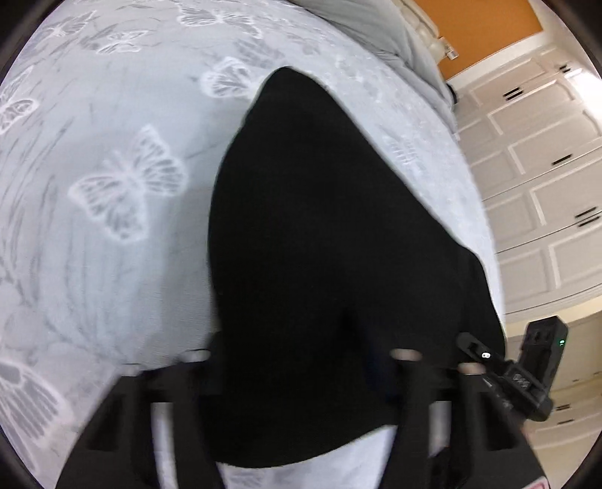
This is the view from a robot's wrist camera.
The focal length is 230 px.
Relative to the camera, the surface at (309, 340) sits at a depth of 118 mm.
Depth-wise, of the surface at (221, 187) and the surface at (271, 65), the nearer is the surface at (221, 187).
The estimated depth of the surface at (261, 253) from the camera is 120 mm.
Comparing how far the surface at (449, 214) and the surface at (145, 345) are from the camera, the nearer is the surface at (145, 345).
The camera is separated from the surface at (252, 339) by 109 mm.
